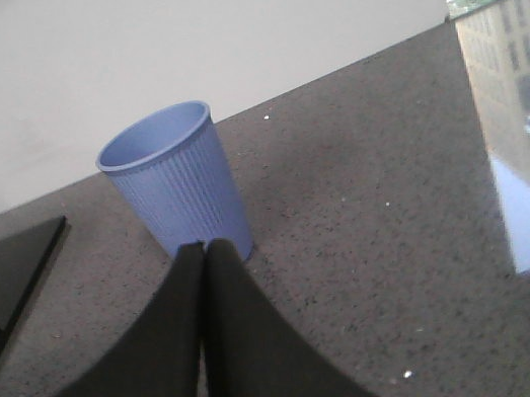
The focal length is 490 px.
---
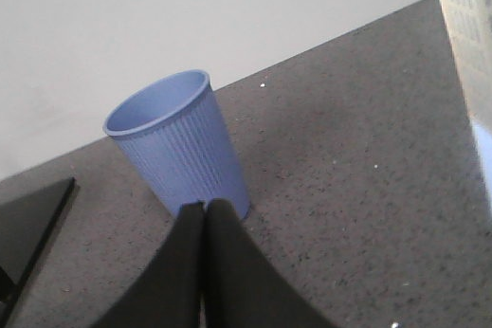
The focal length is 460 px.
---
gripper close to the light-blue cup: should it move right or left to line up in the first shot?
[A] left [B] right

A

